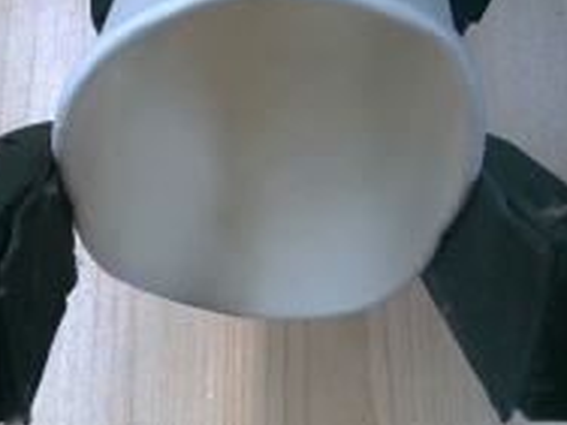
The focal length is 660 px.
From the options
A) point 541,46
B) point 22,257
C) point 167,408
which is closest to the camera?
point 22,257

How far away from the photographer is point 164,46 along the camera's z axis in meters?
0.079

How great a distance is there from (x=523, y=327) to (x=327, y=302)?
31 mm

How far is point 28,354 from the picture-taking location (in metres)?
0.079

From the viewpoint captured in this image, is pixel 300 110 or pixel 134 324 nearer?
pixel 300 110

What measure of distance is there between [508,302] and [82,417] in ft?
0.450

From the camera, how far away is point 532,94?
0.204 m

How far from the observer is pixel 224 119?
0.085 metres

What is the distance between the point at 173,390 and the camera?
18.4 centimetres

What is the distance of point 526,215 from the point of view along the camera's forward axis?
0.080 meters

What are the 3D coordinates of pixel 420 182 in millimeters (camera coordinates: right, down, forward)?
(18, -4, 90)

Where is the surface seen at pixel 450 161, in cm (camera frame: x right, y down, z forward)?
(2.1, -0.7, 8.7)

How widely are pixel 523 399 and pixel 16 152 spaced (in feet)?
0.234

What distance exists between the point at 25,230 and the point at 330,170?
4.0 centimetres

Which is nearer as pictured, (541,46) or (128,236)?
(128,236)

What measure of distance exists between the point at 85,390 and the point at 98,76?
12.9 cm

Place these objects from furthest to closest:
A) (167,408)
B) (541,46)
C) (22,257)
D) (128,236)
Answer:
(541,46), (167,408), (128,236), (22,257)

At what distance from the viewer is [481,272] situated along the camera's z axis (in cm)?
9.0

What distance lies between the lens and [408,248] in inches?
3.83

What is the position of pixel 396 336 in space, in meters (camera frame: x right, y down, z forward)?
(0.031, 0.034, 0.189)

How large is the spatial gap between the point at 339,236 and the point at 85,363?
11.6cm

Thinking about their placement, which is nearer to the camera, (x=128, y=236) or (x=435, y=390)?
(x=128, y=236)

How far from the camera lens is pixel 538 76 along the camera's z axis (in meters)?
0.205
